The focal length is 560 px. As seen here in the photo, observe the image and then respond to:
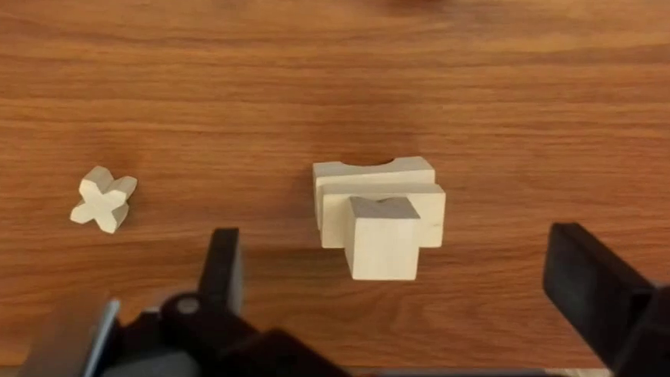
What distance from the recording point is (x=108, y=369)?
0.100m

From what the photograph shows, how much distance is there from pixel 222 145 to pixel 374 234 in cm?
10.7

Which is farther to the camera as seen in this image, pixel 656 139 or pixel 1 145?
pixel 656 139

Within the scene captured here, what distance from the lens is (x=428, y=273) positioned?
1.145 feet

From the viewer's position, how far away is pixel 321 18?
0.296 m

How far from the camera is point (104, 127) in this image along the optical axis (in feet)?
0.999

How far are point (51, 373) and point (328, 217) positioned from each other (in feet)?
0.662

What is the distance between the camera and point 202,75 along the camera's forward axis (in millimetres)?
300

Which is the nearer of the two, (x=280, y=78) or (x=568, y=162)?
(x=280, y=78)

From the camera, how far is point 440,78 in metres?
0.311

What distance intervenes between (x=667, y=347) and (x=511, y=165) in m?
0.243

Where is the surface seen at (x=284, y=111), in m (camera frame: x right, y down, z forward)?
(-0.028, -0.042, 0.310)

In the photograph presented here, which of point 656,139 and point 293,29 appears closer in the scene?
point 293,29

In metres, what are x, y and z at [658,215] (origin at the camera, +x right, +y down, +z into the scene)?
(0.191, 0.016, 0.347)

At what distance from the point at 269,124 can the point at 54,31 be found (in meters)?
0.122

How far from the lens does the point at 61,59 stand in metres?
0.291

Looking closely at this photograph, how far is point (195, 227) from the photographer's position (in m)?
0.328

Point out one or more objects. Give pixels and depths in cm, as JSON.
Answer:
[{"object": "X-shaped block", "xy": [101, 201], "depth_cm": 29.2}, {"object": "small block", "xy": [385, 248], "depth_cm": 26.1}]
